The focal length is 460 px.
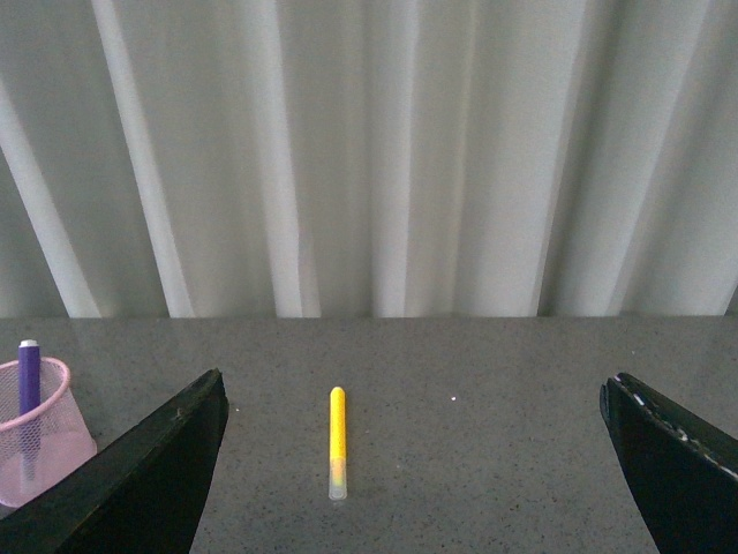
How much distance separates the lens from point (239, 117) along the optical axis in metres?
0.559

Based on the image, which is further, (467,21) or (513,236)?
(513,236)

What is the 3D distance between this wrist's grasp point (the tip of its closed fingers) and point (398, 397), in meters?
0.412

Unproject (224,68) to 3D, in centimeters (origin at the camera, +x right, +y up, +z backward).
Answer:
(-16.8, 24.8, -52.9)

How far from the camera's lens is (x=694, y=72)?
1.560 ft

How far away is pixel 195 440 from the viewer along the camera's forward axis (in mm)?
86

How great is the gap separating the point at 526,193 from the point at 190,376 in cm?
45.4

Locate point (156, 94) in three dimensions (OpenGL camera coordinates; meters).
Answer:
(-0.235, 0.208, -0.503)

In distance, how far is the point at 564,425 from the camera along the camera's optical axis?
46.1 cm

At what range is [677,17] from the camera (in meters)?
0.455

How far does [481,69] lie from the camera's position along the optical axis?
0.523 metres

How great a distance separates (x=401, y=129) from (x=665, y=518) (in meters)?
0.482

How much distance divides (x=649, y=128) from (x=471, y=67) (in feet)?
0.691

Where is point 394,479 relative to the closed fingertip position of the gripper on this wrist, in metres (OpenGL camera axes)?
(0.015, -0.153, -0.307)

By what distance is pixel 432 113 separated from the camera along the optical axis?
1.709 ft

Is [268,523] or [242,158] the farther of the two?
[242,158]

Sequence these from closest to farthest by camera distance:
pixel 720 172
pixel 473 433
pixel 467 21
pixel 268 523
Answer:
pixel 268 523, pixel 473 433, pixel 467 21, pixel 720 172

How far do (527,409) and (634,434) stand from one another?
42.2 cm

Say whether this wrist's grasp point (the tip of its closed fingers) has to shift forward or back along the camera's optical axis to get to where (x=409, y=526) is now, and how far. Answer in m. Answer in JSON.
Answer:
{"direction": "forward", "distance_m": 0.268}

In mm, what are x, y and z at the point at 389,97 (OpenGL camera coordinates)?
(22, 205, -509)

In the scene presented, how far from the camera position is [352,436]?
452mm

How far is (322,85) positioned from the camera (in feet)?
1.724

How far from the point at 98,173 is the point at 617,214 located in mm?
663

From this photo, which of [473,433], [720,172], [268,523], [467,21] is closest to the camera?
[268,523]

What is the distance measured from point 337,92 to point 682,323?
0.548 m

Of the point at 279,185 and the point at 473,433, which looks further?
the point at 279,185

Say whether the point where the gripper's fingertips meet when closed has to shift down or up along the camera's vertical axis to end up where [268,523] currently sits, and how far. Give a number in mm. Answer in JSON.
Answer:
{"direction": "down", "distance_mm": 174}
